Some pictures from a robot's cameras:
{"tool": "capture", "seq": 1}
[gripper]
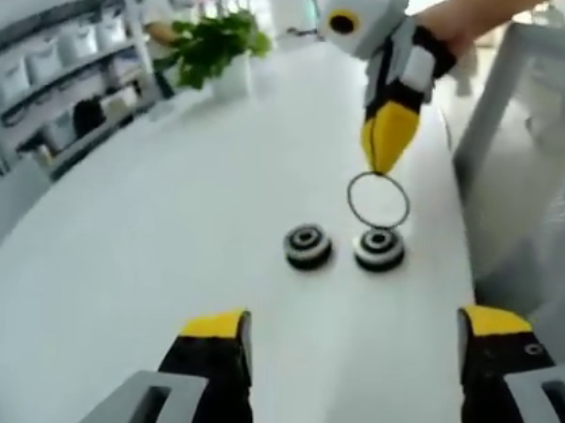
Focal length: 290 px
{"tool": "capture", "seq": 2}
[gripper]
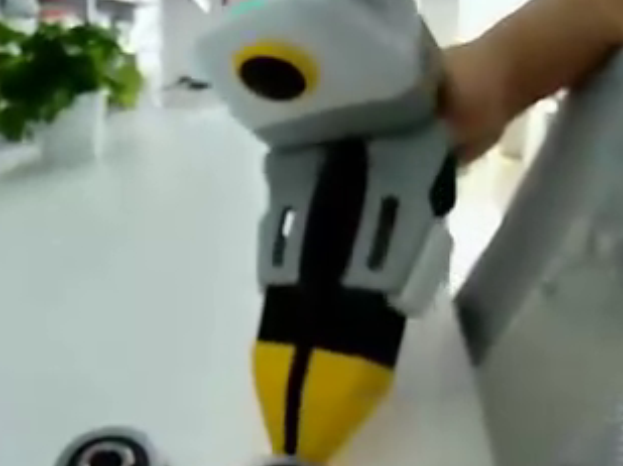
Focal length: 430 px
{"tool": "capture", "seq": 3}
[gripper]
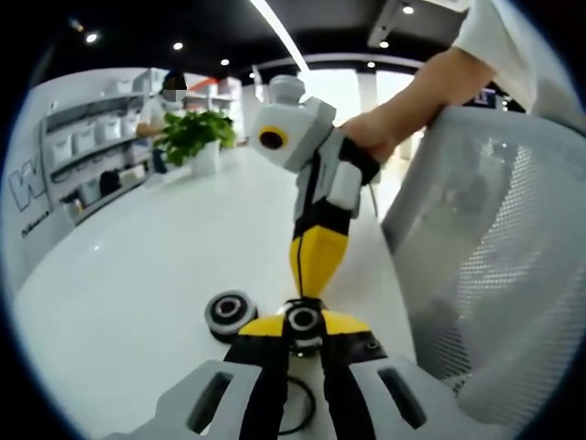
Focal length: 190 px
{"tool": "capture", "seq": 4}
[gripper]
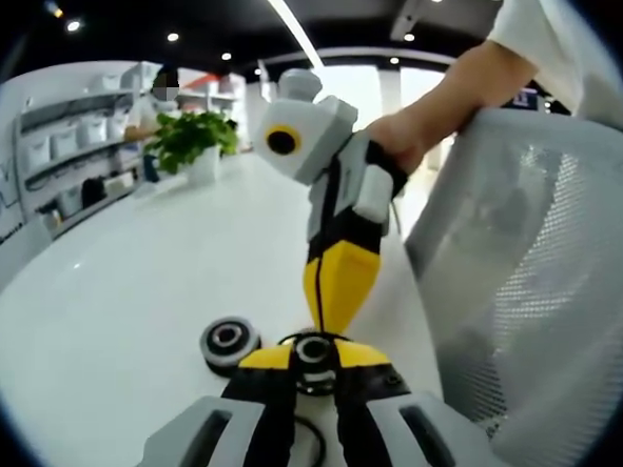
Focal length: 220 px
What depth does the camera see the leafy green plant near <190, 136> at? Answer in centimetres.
62.3
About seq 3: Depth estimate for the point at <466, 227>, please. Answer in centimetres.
13.9
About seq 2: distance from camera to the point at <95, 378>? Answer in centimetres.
18.4
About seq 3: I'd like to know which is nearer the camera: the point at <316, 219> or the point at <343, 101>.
point at <316, 219>
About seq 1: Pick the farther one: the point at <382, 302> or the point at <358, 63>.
point at <358, 63>
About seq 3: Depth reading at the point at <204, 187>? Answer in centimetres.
53.8
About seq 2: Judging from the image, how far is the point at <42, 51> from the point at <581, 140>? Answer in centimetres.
78.0
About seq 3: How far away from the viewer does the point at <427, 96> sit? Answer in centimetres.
16.3
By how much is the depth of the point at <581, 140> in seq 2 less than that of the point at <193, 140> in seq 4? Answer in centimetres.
42.0
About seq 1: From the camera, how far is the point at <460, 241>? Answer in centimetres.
21.3
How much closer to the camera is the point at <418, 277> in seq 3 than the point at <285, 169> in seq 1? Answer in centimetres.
21.9
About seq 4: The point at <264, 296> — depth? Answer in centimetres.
19.4
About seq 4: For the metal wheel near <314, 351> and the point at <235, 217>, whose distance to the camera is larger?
point at <235, 217>
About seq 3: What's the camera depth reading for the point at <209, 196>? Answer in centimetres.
44.6
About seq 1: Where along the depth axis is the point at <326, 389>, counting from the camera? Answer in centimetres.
16.1
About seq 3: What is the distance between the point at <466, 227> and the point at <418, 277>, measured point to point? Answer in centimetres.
7.6
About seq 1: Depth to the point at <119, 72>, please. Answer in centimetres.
233.1
